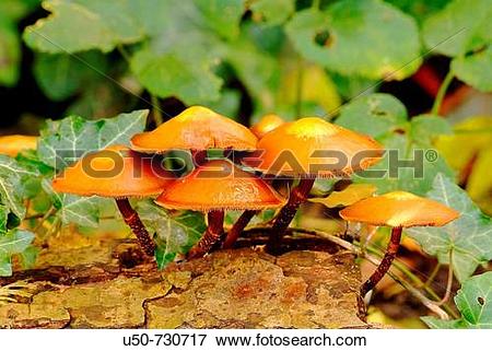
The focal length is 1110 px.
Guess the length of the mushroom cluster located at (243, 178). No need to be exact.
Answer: 14 cm.
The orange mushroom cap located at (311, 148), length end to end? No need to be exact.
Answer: 5 cm.
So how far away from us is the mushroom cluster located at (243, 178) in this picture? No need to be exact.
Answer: 38 cm.
